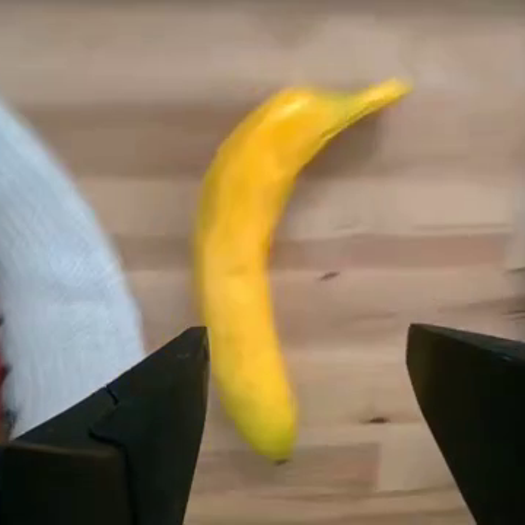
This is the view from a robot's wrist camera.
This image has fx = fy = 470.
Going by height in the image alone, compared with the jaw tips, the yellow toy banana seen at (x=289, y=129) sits higher.
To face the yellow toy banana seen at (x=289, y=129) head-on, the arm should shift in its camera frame up.
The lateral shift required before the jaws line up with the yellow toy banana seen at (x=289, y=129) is 0.2 cm to the left.
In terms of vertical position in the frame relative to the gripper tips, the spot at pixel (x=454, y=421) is further down.
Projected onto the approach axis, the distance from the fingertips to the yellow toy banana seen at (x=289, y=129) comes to 10.5 cm.
